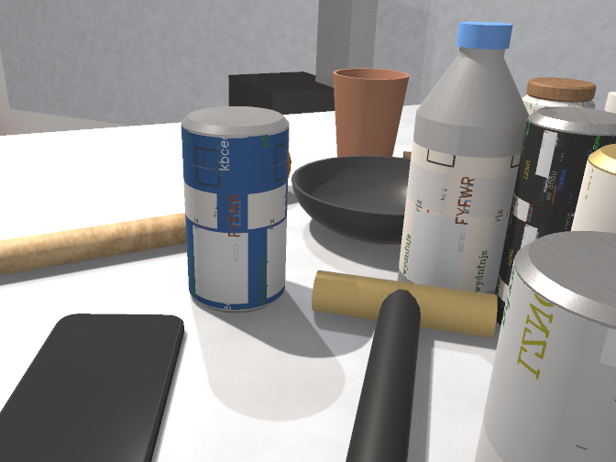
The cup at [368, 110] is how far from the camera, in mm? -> ~591 mm.
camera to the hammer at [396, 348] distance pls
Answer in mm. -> ~305 mm.
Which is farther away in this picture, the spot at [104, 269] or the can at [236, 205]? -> The spot at [104, 269].
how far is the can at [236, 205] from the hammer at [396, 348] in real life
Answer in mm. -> ~122 mm.
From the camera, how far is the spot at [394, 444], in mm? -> ~244 mm.
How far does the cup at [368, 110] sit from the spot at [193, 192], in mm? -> ~289 mm.
